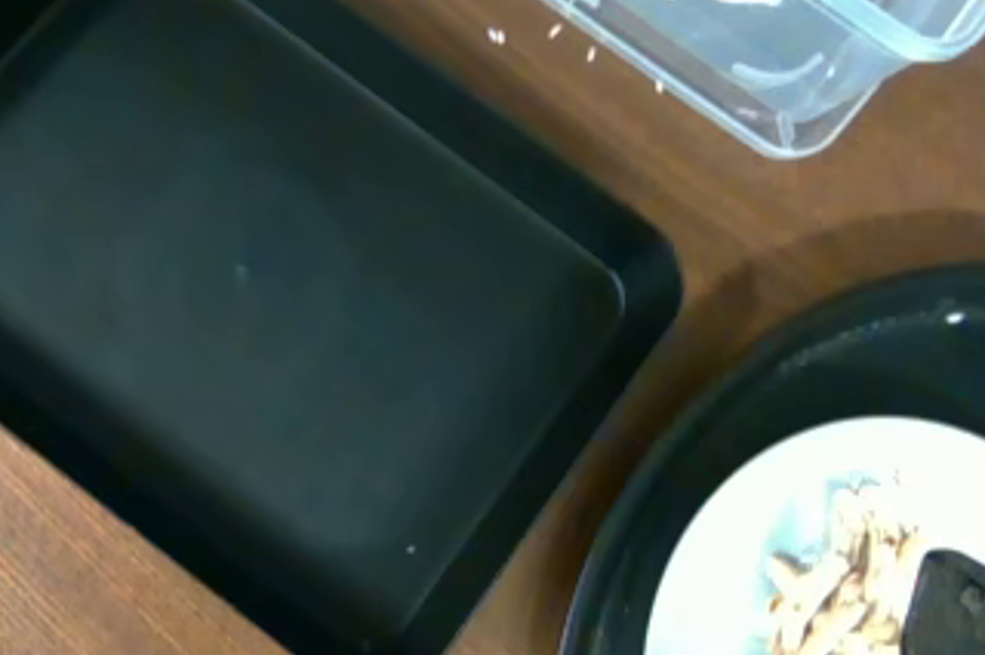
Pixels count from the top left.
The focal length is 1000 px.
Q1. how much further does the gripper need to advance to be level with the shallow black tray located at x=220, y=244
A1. 27 cm

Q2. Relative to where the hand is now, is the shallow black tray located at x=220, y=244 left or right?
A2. Left

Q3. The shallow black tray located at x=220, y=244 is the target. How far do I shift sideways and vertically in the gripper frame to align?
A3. 8 cm to the left, 9 cm down

